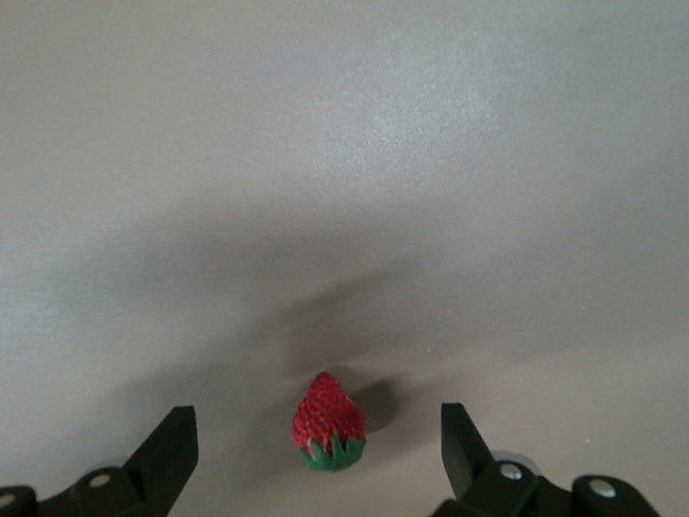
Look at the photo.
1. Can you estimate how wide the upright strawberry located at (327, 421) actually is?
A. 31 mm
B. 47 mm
A
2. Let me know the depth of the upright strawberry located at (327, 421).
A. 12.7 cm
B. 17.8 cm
B
